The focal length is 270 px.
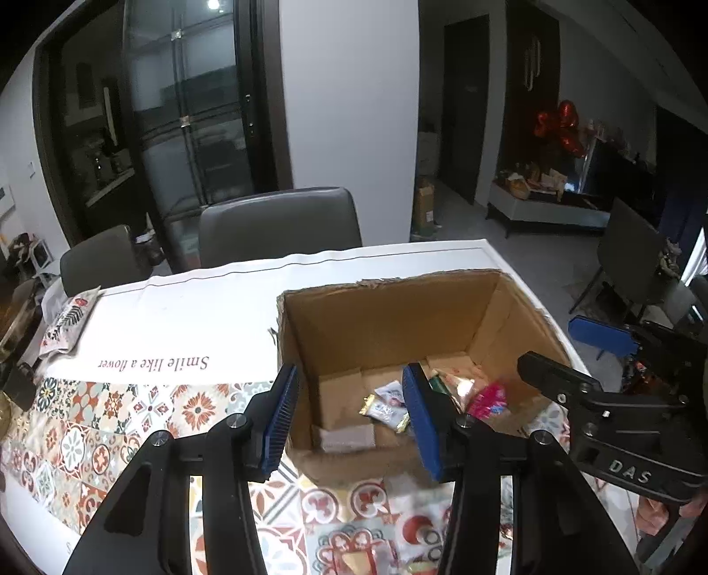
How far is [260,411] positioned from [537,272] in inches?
84.36

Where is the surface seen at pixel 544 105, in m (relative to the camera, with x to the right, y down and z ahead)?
(1.674, -1.693, 1.425)

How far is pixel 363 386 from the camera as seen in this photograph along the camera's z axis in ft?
1.05

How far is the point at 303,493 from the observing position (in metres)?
0.23

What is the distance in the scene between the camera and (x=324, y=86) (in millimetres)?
872

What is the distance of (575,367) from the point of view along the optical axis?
31.9 centimetres

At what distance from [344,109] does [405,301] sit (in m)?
1.08

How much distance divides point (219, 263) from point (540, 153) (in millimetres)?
2693

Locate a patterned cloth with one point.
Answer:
(89,425)

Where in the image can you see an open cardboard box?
(390,310)

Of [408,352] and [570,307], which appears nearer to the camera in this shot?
[408,352]

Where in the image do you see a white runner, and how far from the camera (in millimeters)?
(186, 319), 429 millimeters

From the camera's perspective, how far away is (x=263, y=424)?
79 millimetres

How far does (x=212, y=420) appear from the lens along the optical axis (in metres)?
0.29

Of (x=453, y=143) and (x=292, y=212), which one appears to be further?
(x=453, y=143)

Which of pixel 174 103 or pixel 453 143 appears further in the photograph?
pixel 453 143

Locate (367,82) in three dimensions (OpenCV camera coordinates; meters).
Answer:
(0.073, -0.927, 0.883)

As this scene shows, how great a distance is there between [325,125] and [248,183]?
1.619 ft

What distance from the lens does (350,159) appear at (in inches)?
44.44

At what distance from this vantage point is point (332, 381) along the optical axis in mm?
326

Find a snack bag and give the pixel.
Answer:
(67,323)
